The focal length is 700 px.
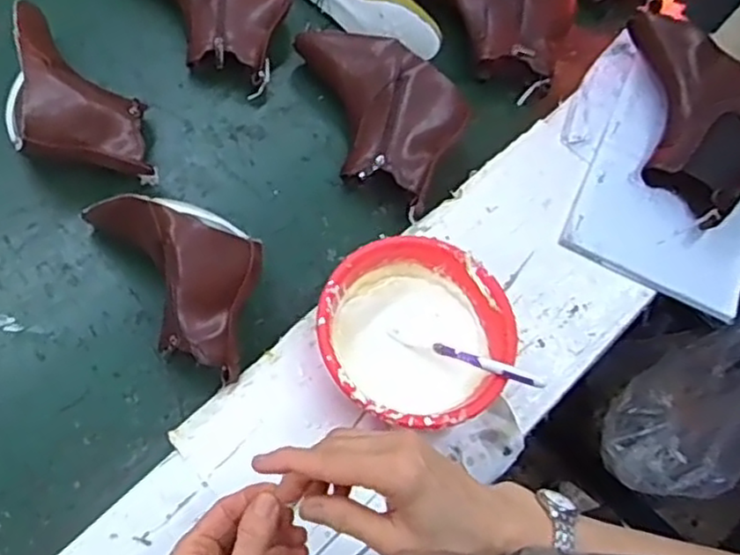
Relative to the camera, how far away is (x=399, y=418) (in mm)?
647

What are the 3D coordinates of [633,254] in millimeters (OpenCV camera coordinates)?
(299, -26, 840)

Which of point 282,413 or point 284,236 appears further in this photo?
point 284,236

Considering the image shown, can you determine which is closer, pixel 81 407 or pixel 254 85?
pixel 81 407

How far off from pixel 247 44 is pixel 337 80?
0.405ft

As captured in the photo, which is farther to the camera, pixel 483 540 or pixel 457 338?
pixel 457 338

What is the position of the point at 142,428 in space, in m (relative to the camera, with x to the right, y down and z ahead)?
(-0.237, 0.158, 0.699)

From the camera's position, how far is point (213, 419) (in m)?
0.680

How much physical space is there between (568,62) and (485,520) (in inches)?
28.38

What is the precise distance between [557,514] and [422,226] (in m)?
0.425

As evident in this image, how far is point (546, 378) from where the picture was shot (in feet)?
2.502

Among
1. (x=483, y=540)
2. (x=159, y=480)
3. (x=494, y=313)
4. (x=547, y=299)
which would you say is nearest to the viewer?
(x=483, y=540)

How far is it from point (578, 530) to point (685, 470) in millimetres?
628

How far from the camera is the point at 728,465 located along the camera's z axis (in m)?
0.958

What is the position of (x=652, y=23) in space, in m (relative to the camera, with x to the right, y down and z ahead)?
(0.342, -0.311, 0.910)

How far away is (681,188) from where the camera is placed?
85.5 cm

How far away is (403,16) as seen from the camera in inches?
35.40

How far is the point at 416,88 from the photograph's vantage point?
827 mm

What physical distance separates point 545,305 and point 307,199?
0.990 feet

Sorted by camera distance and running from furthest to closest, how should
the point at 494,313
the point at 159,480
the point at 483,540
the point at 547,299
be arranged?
the point at 547,299 → the point at 494,313 → the point at 159,480 → the point at 483,540

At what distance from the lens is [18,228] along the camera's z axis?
0.776m

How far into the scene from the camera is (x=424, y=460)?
419 mm

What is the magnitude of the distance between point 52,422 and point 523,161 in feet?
2.035
